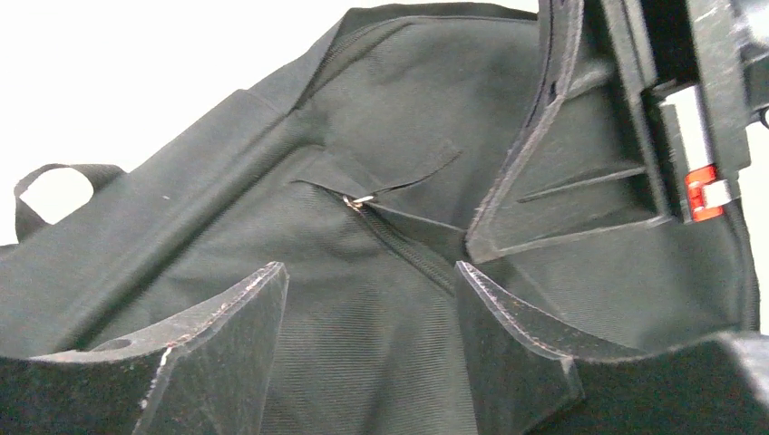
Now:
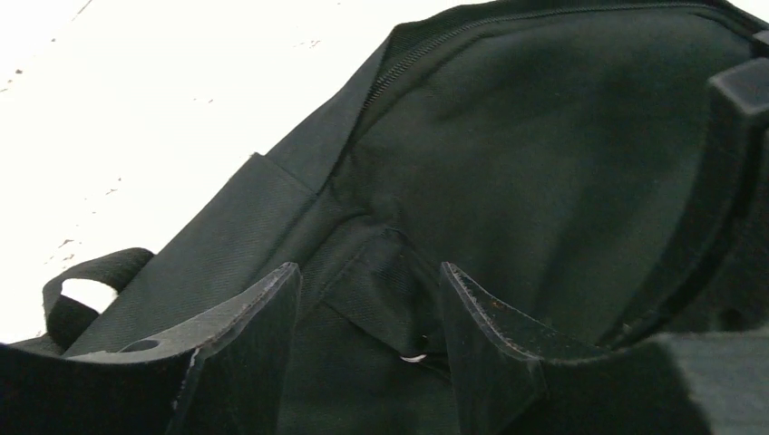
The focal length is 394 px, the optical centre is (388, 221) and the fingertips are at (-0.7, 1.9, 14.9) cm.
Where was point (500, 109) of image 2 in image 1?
[421, 77]
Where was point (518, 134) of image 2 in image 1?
[435, 99]
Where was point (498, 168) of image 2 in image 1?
[419, 122]
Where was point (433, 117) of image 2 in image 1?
[374, 80]
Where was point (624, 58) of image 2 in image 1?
[502, 48]
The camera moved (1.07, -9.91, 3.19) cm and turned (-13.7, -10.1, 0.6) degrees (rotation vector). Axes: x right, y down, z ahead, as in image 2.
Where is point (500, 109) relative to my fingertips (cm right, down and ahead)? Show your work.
Same point in image 1: (421, 77)
Lens distortion: small
With the camera's turn undone = (421, 77) rotated by (13.7, 10.1, -0.6) degrees = (500, -51)
Parallax in y = -51 − 109 = -160 px
Pixels from centre = -51 − 221 = -272 px
Depth = (focal length × move down − pixels from centre × move ahead) ÷ parallax = (394 × (-9.91) − (-272) × 3.19) ÷ (-160) = (-3904.54 − (-867.68)) ÷ (-160) = -3036.86 ÷ (-160) = 19.0 cm
Right of the camera = (x − centre x) × depth ÷ focal length = (500 − 388) × 19.0 ÷ 394 = 5.4 cm
Down from the camera = (y − centre y) × depth ÷ focal length = (109 − 221) × 19.0 ÷ 394 = -5.4 cm
Offset = (right, down, depth) − fingertips = (5.4, -5.4, 19.0) − (-0.7, 1.9, 14.9) = (6.1, -7.3, 4.1) cm
Would the fingertips close on that exact spot? no
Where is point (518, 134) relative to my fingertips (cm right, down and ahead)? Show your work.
Same point in image 1: (435, 99)
Lens distortion: small
With the camera's turn undone = (435, 99) rotated by (13.7, 10.1, -0.6) degrees = (516, -24)
Parallax in y = -24 − 134 = -158 px
Pixels from centre = -24 − 221 = -245 px
Depth = (focal length × move down − pixels from centre × move ahead) ÷ parallax = (394 × (-9.91) − (-245) × 3.19) ÷ (-158) = (-3904.54 − (-781.55)) ÷ (-158) = -3122.99 ÷ (-158) = 19.8 cm
Right of the camera = (x − centre x) × depth ÷ focal length = (518 − 388) × 19.8 ÷ 394 = 6.5 cm
Down from the camera = (y − centre y) × depth ÷ focal length = (134 − 221) × 19.8 ÷ 394 = -4.4 cm
Offset = (right, down, depth) − fingertips = (6.5, -4.4, 19.8) − (-0.7, 1.9, 14.9) = (7.2, -6.3, 4.9) cm
Would the fingertips close on that exact spot? no
